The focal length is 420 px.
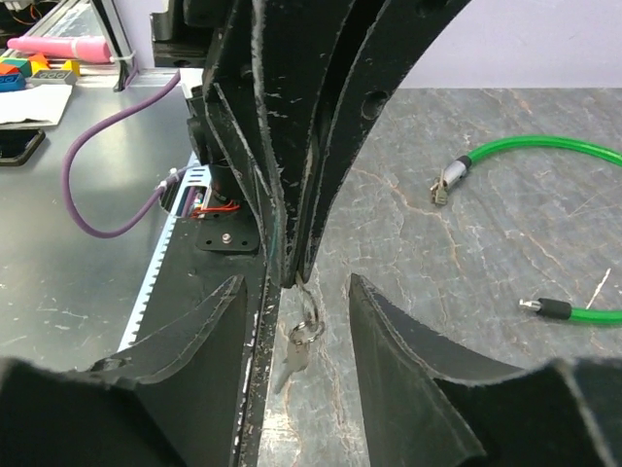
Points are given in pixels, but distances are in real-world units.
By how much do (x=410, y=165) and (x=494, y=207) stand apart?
0.115 meters

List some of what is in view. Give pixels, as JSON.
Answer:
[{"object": "key", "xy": [294, 355]}]

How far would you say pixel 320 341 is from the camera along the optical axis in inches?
15.42

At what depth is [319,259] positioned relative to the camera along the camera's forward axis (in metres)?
0.452

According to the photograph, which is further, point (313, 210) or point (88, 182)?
point (88, 182)

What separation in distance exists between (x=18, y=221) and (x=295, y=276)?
495 millimetres

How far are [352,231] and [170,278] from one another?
8.04 inches

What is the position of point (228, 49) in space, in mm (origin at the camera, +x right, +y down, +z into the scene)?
(-24, -55, 124)

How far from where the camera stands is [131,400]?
4.5 cm

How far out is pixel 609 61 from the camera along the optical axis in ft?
2.248

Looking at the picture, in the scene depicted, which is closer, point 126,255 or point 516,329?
point 516,329

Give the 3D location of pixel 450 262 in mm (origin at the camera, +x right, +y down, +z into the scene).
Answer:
(146, 30, 443)

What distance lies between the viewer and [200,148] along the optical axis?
41.5cm

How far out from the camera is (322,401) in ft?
1.163

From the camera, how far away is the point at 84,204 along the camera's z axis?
519 mm

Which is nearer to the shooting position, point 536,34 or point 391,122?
point 391,122

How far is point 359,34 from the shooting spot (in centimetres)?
10.2

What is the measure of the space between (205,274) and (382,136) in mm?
314
